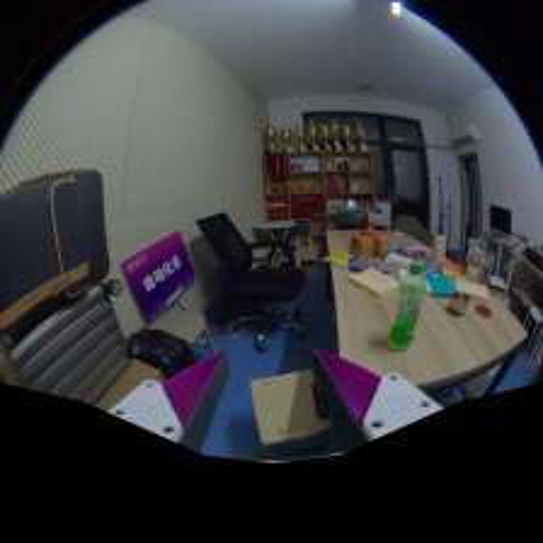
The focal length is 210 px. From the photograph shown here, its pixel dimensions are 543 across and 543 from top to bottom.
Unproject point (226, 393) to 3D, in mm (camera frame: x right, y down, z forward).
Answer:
(-284, 759, 1119)

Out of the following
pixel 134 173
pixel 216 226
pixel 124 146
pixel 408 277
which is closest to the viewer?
pixel 408 277

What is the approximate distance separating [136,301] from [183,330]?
32.7 cm

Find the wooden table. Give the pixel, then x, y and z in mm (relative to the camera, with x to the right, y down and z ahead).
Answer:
[437,340], at (438, 187, 407)

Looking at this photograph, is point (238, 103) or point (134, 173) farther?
point (238, 103)

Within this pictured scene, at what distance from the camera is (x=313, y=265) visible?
309.9 centimetres

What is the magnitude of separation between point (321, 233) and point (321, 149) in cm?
142.6

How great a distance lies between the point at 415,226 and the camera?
2.72 metres

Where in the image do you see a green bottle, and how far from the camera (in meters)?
(406,316), 0.390 meters

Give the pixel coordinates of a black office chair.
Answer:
(253, 272)

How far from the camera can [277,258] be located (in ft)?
8.89

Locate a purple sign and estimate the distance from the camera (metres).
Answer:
(161, 272), 1.244 metres

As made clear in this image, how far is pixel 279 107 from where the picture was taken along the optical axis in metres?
2.94

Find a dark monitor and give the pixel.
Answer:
(500,219)

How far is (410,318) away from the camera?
0.39m

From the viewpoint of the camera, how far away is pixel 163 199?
125.3 centimetres

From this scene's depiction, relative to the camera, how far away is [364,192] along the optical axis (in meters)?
3.01

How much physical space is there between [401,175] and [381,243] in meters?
2.96

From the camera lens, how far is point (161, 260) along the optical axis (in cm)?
125.2

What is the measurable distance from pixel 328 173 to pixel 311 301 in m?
2.14

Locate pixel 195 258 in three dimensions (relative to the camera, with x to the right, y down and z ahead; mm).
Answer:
(-642, -101, 1671)

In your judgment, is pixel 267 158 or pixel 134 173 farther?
pixel 267 158
